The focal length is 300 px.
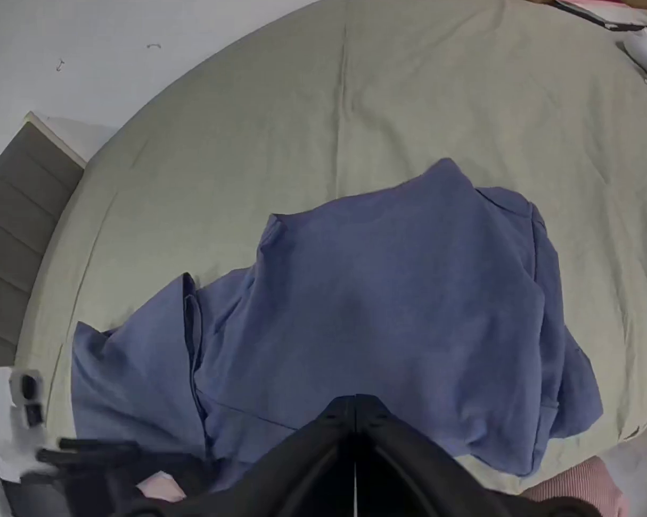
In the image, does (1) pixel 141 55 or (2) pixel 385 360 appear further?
(1) pixel 141 55

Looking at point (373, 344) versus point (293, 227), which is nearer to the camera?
point (373, 344)

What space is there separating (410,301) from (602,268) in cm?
13.1

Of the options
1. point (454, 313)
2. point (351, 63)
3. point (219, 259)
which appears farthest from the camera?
point (351, 63)

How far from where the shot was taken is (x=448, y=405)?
0.12 m

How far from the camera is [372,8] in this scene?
507 millimetres

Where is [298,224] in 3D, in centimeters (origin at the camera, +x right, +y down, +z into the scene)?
(-1.9, -2.6, 22.9)

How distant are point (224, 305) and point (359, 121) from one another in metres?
0.22

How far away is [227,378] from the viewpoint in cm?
18.2

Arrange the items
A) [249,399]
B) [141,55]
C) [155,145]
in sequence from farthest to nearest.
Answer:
[141,55], [155,145], [249,399]

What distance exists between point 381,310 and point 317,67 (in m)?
0.41

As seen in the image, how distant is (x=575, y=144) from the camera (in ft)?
0.60

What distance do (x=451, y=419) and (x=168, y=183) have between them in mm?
458

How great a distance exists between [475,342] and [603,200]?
15.7 centimetres

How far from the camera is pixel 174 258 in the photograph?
31.0 cm

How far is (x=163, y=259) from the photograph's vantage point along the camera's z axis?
320 mm

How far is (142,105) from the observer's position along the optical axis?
938 millimetres

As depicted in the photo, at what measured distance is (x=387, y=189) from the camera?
0.22 meters

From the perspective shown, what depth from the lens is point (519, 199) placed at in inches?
6.67

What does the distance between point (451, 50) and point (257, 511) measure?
0.45 m

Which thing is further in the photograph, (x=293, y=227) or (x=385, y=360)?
(x=293, y=227)

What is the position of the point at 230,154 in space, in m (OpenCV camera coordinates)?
(-0.121, -0.134, 0.367)

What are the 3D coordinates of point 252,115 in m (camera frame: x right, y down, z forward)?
(-0.105, -0.207, 0.402)
